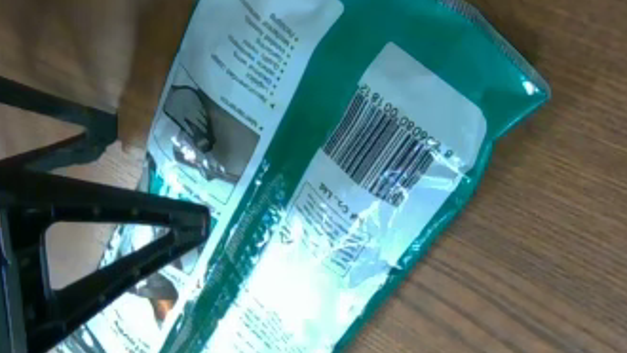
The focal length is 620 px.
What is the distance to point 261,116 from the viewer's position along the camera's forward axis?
0.804 ft

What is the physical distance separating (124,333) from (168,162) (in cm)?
11.6

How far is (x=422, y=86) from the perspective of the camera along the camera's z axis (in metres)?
0.206

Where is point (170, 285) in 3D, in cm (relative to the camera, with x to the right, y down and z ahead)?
(-7.0, 5.4, 30.5)

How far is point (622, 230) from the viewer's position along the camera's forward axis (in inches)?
7.55

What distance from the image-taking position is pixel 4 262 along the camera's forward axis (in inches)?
7.73

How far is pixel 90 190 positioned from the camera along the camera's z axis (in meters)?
0.215

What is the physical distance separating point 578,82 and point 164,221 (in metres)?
0.157

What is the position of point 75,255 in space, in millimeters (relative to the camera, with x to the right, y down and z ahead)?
(-137, 46, 358)

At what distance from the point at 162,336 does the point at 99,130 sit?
0.361 ft

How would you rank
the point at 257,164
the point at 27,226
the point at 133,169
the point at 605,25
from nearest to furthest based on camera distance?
the point at 605,25 → the point at 27,226 → the point at 257,164 → the point at 133,169

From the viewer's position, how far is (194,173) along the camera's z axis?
0.271 m

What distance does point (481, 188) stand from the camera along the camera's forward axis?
0.708 ft

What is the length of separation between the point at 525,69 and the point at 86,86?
23.2 cm

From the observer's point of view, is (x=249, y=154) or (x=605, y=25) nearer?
(x=605, y=25)

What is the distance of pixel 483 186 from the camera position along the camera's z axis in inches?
8.47

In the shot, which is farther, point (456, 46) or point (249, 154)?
point (249, 154)

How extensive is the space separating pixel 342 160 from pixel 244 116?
4.8 centimetres

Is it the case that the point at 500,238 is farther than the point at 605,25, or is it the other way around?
the point at 500,238

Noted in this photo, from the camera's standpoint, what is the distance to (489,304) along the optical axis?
0.223 meters

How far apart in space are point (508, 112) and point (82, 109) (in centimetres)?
20.5

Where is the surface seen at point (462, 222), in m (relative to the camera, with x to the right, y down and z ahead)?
(0.055, 0.017, 0.223)

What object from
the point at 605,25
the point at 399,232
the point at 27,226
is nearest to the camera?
the point at 605,25
